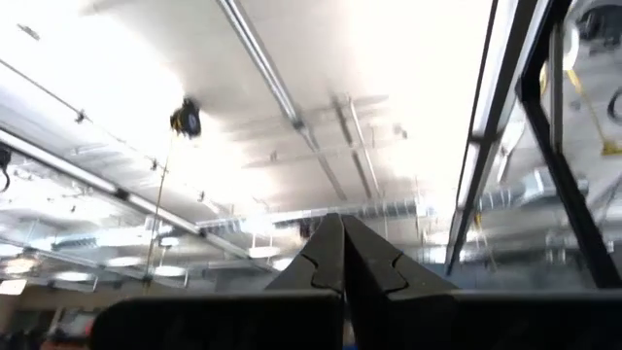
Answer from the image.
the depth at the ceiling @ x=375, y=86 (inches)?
About 110.9 in
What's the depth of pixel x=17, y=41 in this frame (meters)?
About 2.337 m
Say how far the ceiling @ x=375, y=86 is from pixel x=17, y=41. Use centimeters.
About 282.4 cm
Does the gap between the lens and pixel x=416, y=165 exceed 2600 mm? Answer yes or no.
Yes
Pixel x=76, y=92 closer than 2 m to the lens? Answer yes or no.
No
